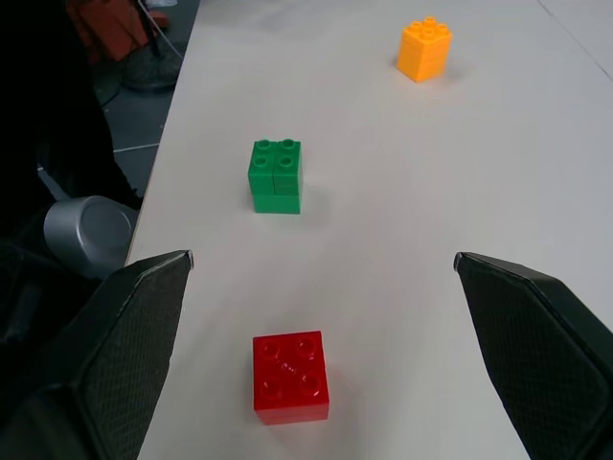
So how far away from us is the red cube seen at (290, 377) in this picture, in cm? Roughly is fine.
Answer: 15
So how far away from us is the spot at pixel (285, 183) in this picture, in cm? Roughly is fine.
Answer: 23
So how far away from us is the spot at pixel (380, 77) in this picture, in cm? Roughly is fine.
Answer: 34
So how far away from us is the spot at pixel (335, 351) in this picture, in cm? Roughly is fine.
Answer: 19
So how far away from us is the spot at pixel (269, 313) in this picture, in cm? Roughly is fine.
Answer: 21
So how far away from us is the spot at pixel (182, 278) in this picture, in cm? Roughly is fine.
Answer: 9
